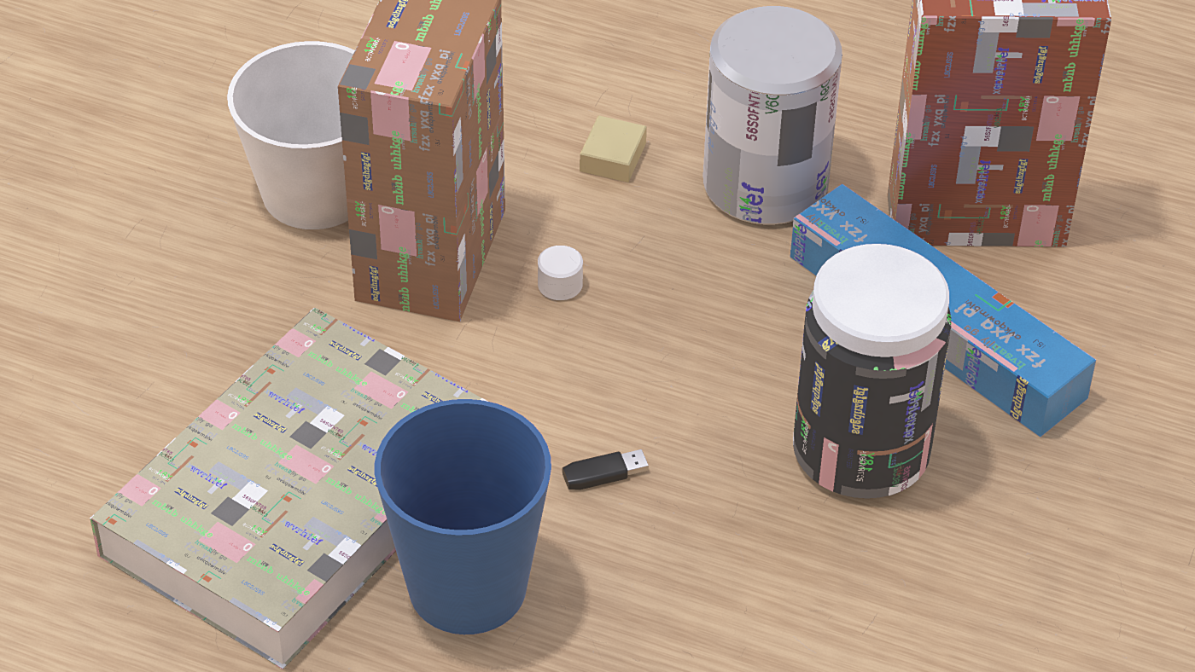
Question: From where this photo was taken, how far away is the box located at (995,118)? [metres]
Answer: 1.5 meters

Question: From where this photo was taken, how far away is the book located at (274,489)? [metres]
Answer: 1.4 meters

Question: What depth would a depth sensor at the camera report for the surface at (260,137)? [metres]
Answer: 1.5 meters

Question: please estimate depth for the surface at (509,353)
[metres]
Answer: 1.5 meters

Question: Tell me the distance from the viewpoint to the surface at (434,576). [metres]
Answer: 1.3 meters

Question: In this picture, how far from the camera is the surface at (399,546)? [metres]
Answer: 1.3 meters

